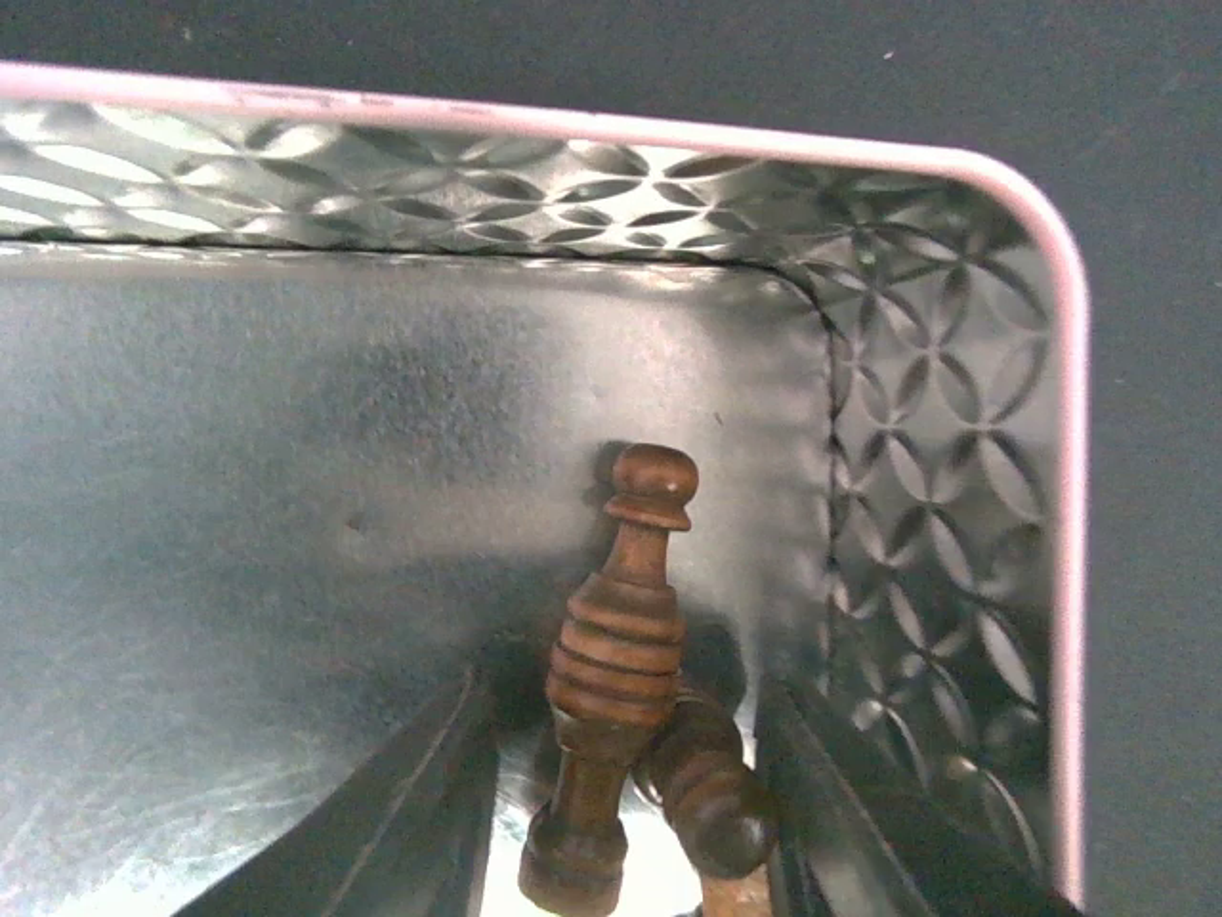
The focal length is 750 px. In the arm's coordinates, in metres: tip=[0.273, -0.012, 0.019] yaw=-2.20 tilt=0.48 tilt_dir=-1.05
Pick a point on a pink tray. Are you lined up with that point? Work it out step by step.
Pink tray: pixel (573, 125)
Going straight down, the gripper lands at: (625, 720)
Error right in the image ≈ -0.011 m
Error up in the image ≈ 0.060 m
Image right, in the arm's axes = (cos(yaw), sin(yaw)) = (cos(-2.20), sin(-2.20)) = (-0.589, -0.808)
Image up, in the arm's axes = (-sin(yaw), cos(yaw)) = (0.808, -0.589)
Move = error right × image right + error up × image up = -0.011 × (-0.589, -0.808) + 0.060 × (0.808, -0.589) = (0.055, -0.026) m
Goal = tip + move = (0.273, -0.012) + (0.055, -0.026) = (0.328, -0.038) m
Distance to move = √(0.055² + (-0.026)²) = 0.061 m
Lined up (within 0.02 m)? 0.061 ≥ 0.02, so no
